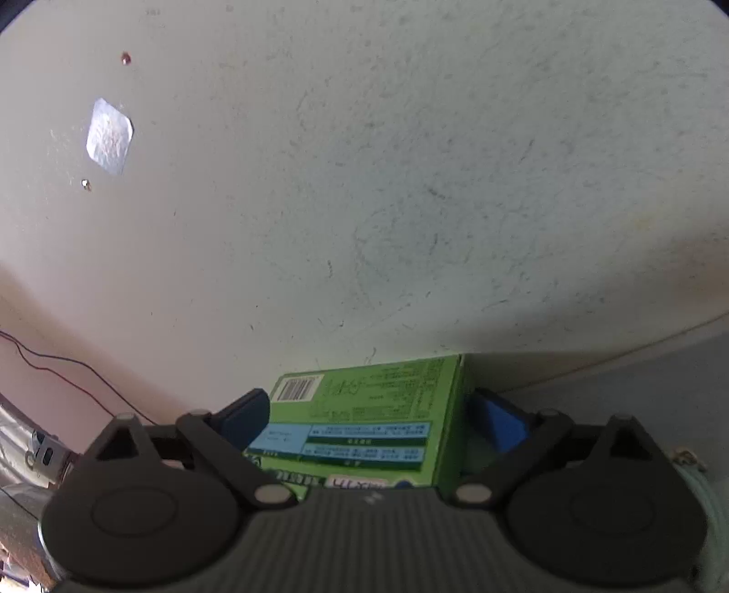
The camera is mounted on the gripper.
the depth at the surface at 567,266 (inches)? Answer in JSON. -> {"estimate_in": 3.4}
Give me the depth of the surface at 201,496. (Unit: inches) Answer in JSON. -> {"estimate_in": 2.0}
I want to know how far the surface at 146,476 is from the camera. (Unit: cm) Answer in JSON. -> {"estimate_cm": 5.3}
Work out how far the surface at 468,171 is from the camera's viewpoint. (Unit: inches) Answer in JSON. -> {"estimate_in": 3.0}
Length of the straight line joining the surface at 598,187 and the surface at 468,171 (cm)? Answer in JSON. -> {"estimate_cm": 3.5}
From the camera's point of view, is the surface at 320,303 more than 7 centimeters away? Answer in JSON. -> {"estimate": true}
